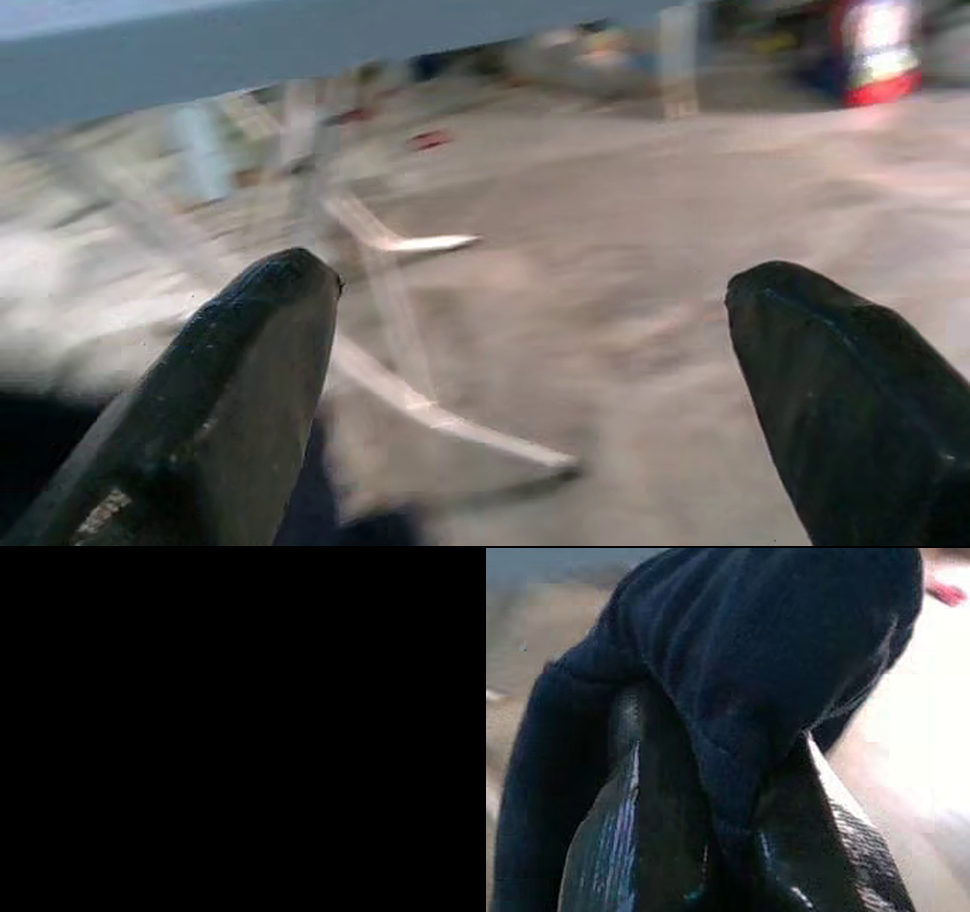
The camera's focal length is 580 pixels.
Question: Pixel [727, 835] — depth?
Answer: 63 mm

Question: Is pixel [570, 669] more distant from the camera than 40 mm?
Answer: Yep

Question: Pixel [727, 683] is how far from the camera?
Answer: 63 mm

